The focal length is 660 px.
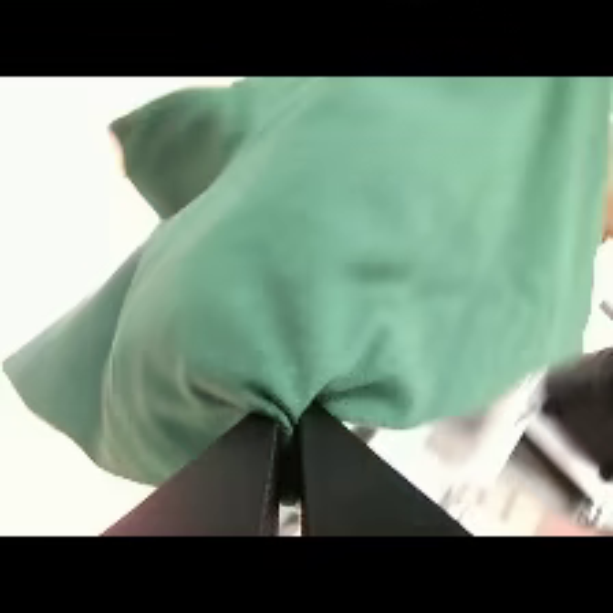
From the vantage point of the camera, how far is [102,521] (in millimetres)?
490

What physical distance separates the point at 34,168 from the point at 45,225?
5.2cm

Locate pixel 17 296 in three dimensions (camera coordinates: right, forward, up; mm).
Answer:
(-210, 516, 16)

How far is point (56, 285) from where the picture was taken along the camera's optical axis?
0.530 meters

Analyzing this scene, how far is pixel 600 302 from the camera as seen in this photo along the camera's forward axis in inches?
29.98

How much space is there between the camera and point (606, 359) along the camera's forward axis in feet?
2.009

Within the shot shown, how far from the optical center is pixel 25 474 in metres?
0.479

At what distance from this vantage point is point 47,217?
1.782 ft

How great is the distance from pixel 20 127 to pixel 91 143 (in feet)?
0.193

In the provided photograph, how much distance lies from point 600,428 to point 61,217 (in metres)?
0.527

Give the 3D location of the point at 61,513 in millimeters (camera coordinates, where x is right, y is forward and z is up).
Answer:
(-164, 481, -144)

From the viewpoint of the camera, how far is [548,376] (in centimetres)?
67.5

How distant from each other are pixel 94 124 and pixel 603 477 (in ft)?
1.952

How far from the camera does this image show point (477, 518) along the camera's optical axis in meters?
0.599

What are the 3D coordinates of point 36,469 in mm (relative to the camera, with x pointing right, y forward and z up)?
(-183, 483, -112)

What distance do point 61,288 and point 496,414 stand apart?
0.430 meters

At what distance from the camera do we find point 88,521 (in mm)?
486

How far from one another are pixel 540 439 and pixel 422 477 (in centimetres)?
13.7
